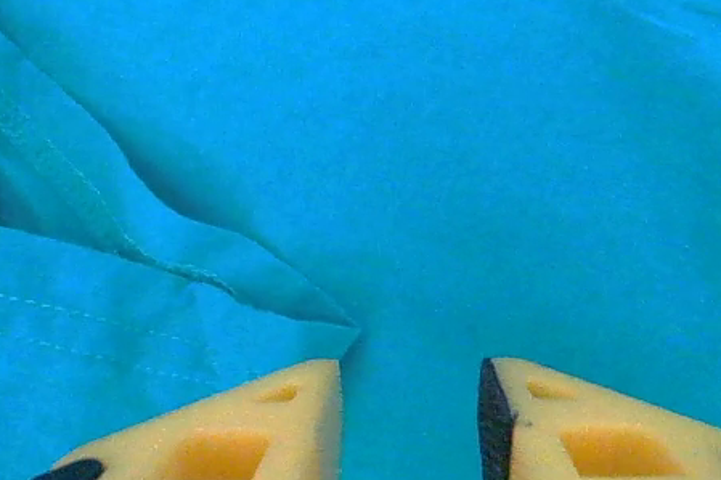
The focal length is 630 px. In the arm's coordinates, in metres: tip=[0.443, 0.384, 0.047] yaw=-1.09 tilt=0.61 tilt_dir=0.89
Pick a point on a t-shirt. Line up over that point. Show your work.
T-shirt: at (538, 56)
Where the gripper would land: (448, 355)
Gap right in the picture ≈ 0.018 m
Gap up in the picture ≈ 0.055 m
Picture right, in the arm's axes = (cos(yaw), sin(yaw)) = (cos(-1.09), sin(-1.09)) = (0.462, -0.887)
Picture up, in the arm's axes = (-sin(yaw), cos(yaw)) = (0.887, 0.462)
Move = gap right · picture right + gap up · picture up = 0.018 · (0.462, -0.887) + 0.055 · (0.887, 0.462) = (0.057, 0.009) m
Target = tip + move = (0.443, 0.384) + (0.057, 0.009) = (0.500, 0.393) m
Distance to move = √(0.057² + 0.009²) = 0.058 m
Lined up already (within 0.02 m)? 0.058 ≥ 0.02, so no
